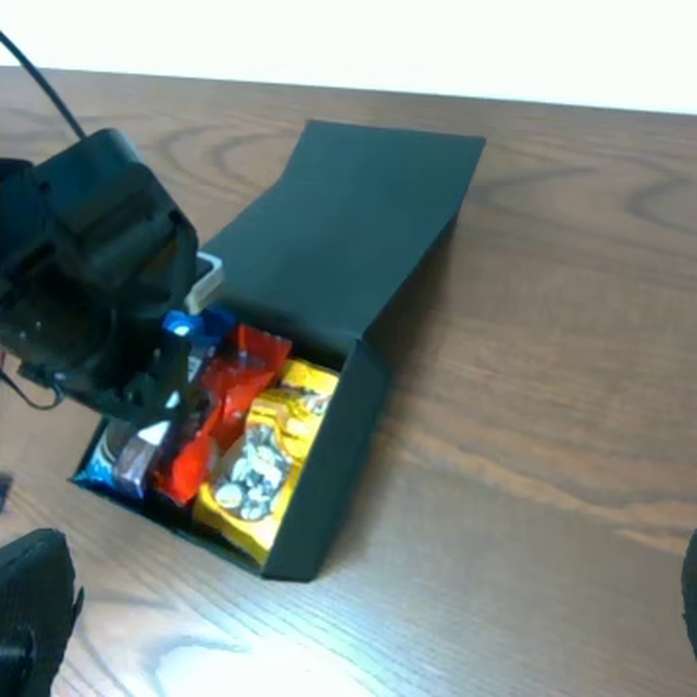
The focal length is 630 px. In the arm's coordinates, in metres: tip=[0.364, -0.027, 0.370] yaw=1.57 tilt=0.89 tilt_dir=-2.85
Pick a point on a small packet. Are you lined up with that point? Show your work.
Small packet: at (248, 486)
Going straight down, the gripper lands at: (559, 613)
Gap right in the picture ≈ -0.216 m
Gap up in the picture ≈ 0.089 m
Picture right, in the arm's axes = (cos(yaw), sin(yaw)) = (cos(1.57), sin(1.57)) = (0.001, 1.000)
Picture up, in the arm's axes = (-sin(yaw), cos(yaw)) = (-1.000, 0.001)
Move = gap right * picture right + gap up * picture up = -0.216 * (0.001, 1.000) + 0.089 * (-1.000, 0.001) = (-0.089, -0.216) m
New position = tip + move = (0.364, -0.027) + (-0.089, -0.216) = (0.275, -0.243) m
Length of the move = sqrt((-0.089)^2 + (-0.216)^2) = 0.234 m
Lined up (within 0.02 m)? 0.234 >= 0.02, so no
